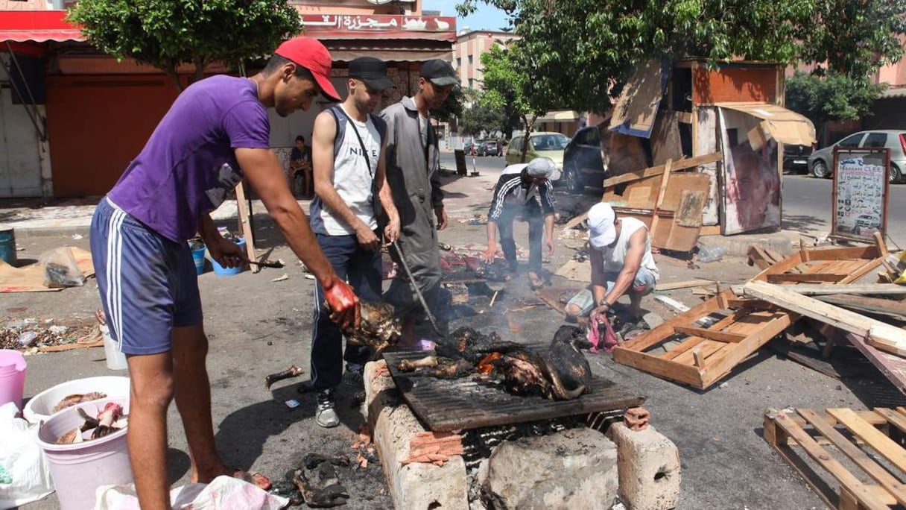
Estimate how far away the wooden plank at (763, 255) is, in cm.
694.1
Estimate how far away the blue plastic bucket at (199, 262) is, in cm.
785.5
